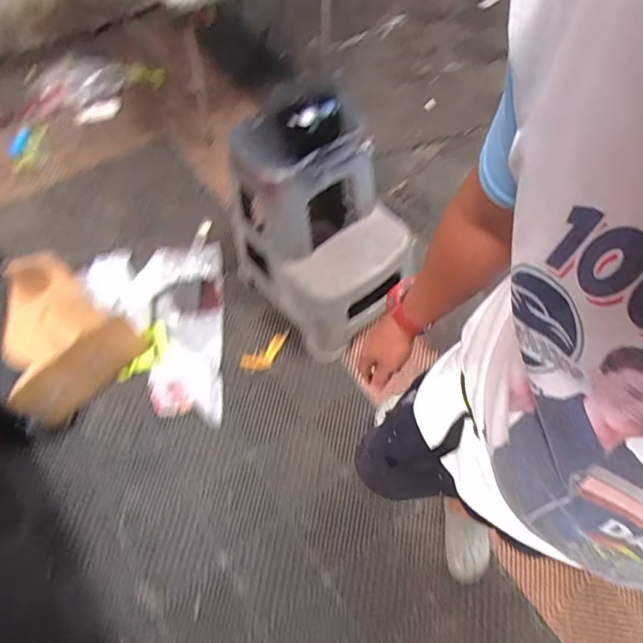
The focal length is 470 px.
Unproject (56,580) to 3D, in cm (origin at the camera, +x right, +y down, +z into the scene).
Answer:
(-67.6, 66.7, 125.4)

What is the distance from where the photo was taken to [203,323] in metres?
1.611

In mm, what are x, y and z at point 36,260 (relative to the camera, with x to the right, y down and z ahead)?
(-866, -183, 1519)

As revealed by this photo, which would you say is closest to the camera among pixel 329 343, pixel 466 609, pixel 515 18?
pixel 515 18

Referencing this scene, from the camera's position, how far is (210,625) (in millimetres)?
1221

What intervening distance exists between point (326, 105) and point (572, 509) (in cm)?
107.1

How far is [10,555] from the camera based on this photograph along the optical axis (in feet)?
4.070

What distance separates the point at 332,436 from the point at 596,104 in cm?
130.5

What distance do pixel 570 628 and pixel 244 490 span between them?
94.1 centimetres

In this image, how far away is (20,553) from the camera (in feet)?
4.115

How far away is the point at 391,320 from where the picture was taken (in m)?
0.644

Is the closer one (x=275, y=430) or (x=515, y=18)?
(x=515, y=18)

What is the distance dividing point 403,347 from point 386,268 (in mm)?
752

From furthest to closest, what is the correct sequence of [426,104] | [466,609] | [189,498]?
[426,104]
[189,498]
[466,609]

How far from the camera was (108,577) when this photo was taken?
4.199ft

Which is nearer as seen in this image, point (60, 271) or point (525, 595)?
point (525, 595)

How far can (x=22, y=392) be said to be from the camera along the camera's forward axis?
1.345 meters

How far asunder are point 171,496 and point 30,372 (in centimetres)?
52.9

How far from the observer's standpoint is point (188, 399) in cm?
149.4

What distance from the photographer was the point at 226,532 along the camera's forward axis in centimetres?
131.7

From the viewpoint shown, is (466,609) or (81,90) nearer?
(466,609)

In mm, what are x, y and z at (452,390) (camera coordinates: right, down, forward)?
(158, 83, 553)

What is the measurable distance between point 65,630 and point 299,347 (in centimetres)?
94.4
